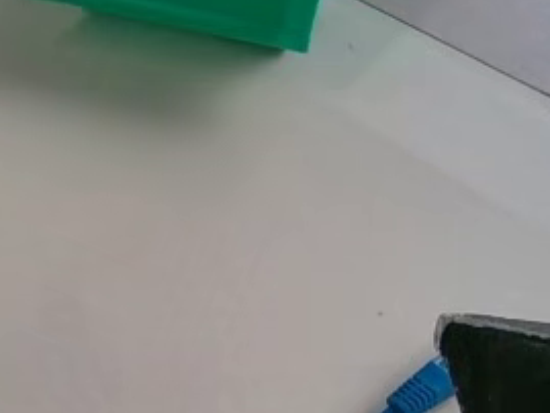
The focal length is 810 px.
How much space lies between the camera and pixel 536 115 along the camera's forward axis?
1.058 ft

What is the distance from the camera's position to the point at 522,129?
12.54 inches

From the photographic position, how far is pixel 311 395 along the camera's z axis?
25.3 centimetres

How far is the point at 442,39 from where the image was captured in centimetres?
34.3

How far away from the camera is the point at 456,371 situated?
103 millimetres
